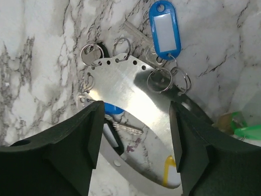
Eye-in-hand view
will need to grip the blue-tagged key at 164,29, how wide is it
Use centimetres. 2.2 centimetres
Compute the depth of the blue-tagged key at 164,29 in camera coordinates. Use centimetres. 16.4 centimetres
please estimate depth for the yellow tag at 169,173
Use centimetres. 19.9 centimetres
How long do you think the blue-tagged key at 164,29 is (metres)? 0.049 metres
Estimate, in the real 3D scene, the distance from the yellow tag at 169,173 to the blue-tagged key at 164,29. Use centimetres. 14.2 centimetres
